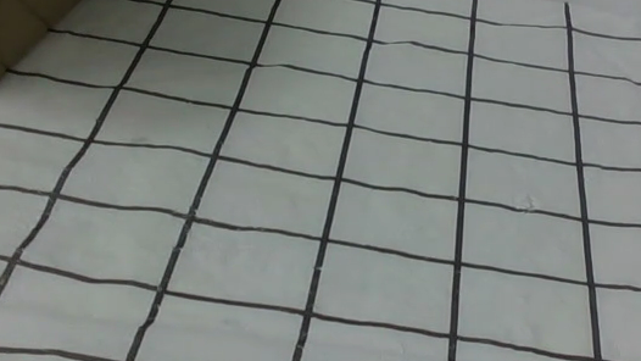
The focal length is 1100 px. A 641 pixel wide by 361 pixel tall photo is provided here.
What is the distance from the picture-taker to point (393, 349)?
0.34 metres

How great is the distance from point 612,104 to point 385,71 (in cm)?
10.3

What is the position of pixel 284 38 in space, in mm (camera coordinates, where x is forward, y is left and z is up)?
(515, 16, 65)

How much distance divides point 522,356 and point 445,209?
0.08m

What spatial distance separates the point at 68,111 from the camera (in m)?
0.44

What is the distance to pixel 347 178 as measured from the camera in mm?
424

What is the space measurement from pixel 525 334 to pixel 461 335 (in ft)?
0.07

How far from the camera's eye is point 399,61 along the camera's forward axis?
19.90 inches

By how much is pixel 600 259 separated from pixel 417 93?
0.12m

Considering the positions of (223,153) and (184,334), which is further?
(223,153)

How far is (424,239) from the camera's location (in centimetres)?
39.5

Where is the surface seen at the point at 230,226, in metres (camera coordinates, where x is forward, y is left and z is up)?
(0.390, 0.031, -0.016)

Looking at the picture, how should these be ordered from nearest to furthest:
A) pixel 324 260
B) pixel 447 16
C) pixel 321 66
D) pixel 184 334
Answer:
pixel 184 334
pixel 324 260
pixel 321 66
pixel 447 16

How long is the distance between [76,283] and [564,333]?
0.523ft

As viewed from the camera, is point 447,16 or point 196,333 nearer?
point 196,333

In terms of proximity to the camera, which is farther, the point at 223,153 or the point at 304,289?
the point at 223,153

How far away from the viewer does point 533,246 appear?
39.8 cm

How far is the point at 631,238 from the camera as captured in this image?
0.41 m

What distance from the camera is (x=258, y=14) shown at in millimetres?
532

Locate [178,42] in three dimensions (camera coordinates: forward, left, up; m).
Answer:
(0.500, 0.063, 0.061)

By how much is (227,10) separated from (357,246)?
185 mm

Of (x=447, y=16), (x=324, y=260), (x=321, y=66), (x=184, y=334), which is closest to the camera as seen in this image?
(x=184, y=334)

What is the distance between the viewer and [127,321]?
344 millimetres
